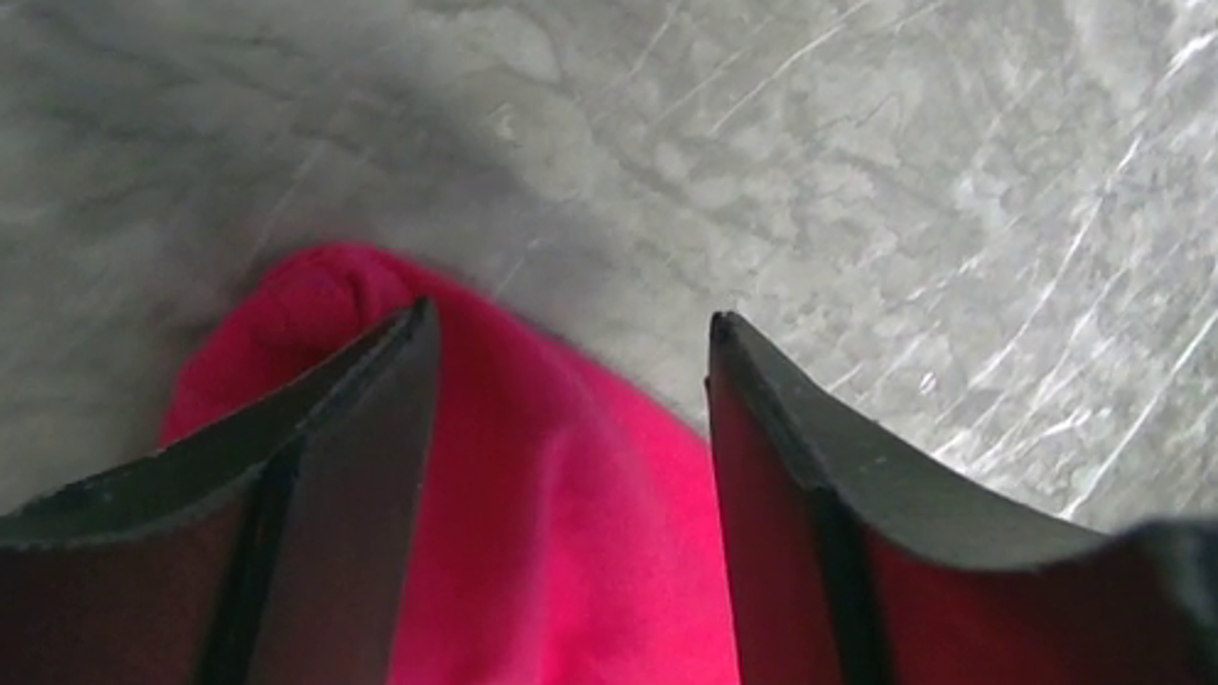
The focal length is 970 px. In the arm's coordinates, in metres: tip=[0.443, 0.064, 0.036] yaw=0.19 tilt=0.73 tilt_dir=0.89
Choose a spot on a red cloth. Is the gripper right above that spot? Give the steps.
Red cloth: at (566, 661)
Spot straight below the gripper: (499, 269)
Offset right in the picture ≈ 0.005 m
Offset up in the picture ≈ -0.087 m
Picture right, in the arm's axes = (cos(yaw), sin(yaw)) = (cos(0.19), sin(0.19)) = (0.982, 0.189)
Picture up, in the arm's axes = (-sin(yaw), cos(yaw)) = (-0.189, 0.982)
Move = offset right × picture right + offset up × picture up = 0.005 × (0.982, 0.189) + (-0.087) × (-0.189, 0.982) = (0.021, -0.084) m
Goal = tip + move = (0.443, 0.064) + (0.021, -0.084) = (0.464, -0.020) m
Length of the move = √(0.021² + (-0.084)²) = 0.087 m
Lined up (within 0.02 m)? 0.087 ≥ 0.02, so no
